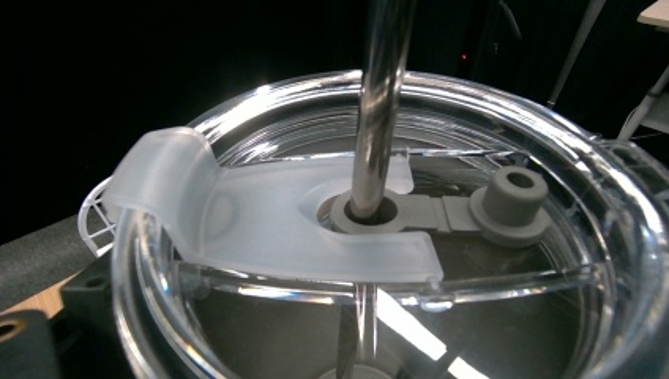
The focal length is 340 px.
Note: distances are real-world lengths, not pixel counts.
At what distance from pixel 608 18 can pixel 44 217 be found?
7.881 ft

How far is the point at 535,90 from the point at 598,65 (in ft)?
0.986

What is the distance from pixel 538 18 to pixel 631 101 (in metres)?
0.581

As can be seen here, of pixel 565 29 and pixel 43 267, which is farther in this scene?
pixel 565 29

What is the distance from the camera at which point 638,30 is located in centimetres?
145.5

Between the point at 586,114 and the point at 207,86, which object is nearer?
the point at 207,86

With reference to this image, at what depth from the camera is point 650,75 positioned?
4.869 ft

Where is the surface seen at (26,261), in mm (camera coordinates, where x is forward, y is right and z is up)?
(1211, -1094, -257)

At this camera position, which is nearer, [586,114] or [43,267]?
[43,267]

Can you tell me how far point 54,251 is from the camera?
1.262 m

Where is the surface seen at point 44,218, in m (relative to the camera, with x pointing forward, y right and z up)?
(1.176, -0.999, -0.102)

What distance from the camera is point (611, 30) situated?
1527 mm

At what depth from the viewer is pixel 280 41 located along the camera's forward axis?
4.438 feet

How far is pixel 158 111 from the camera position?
120.6 cm

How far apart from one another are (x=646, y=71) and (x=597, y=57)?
20.0 cm

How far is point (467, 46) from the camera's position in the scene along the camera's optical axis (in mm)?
1493

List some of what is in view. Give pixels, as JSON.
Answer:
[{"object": "small grey plug", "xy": [513, 202]}, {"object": "clear lid", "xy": [551, 142]}]

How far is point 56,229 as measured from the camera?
1.299m
